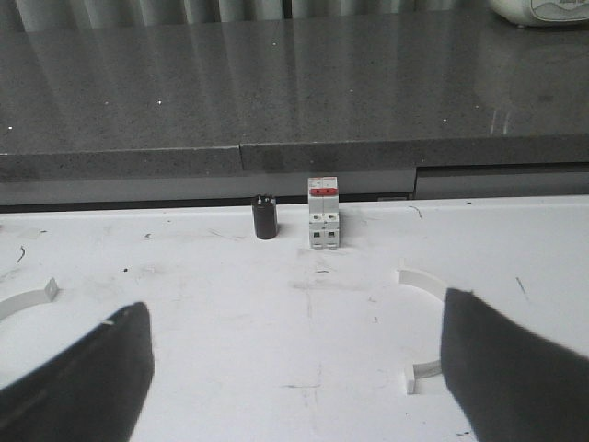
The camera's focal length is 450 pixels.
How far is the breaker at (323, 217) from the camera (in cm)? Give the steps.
Real size: about 8.2 cm
Opposite edges: (323, 178), (324, 247)
Size in pixels = sqrt((324 - 323)^2 + (247 - 178)^2) = 69 px
Depth = focal length * real size / size in pixels = 450 * 8.2 / 69 = 53.5 cm
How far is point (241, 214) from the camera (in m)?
0.61
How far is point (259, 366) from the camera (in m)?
0.42
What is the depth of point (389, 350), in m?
0.43
